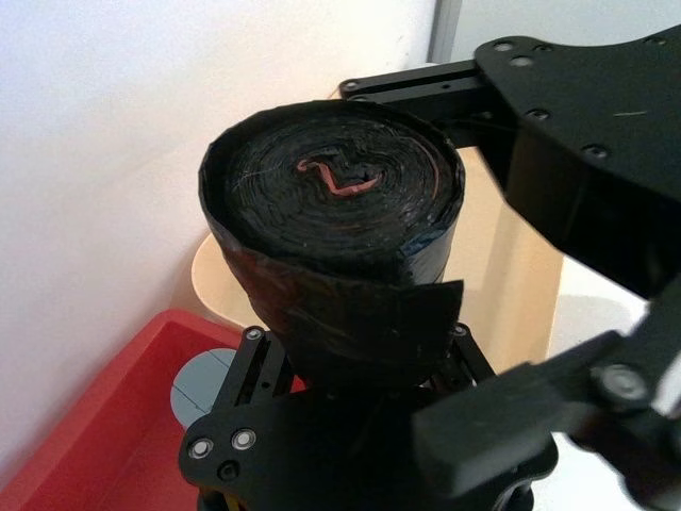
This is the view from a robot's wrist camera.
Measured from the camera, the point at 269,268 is 6.8 centimetres away.
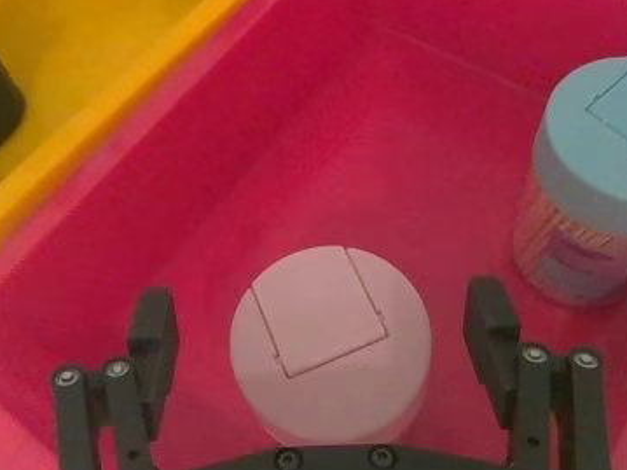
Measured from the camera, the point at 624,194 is 17.8 centimetres away.
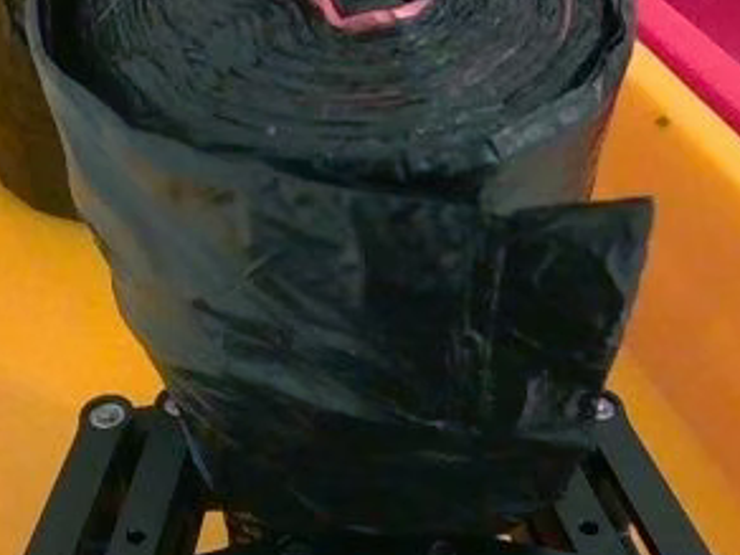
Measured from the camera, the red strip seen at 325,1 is 10.3 centimetres away.
